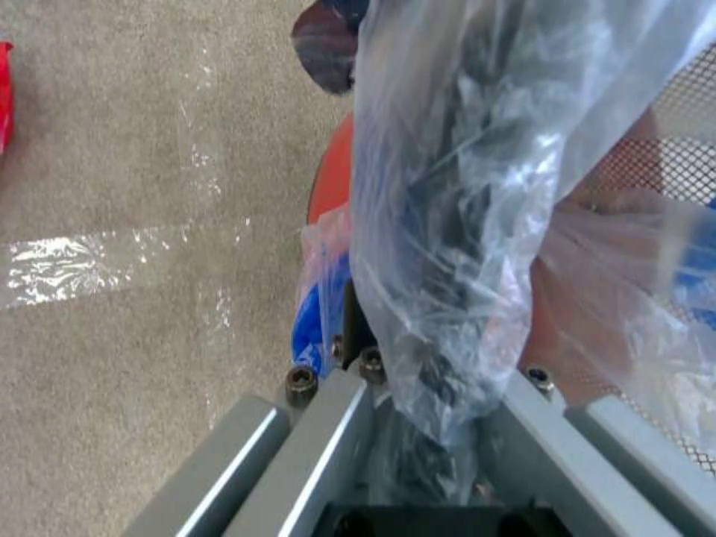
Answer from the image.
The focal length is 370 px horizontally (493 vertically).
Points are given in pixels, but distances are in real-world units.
The direct distance between pixel 129,80 and pixel 236,177 works out to 11.6 centimeters.
The camera sees pixel 107,331 at a depth of 34.3 centimeters.
Along the camera's viewing axis, pixel 222,175 is 37.5 centimeters out.
The distance from the camera to pixel 44,203 is 32.3 centimeters.
The distance from the camera to pixel 188,279 is 36.6 centimeters.
Pixel 129,80 appears at a camera distance of 34.4 centimeters.
The camera depth at pixel 236,177 is 38.0 centimeters.
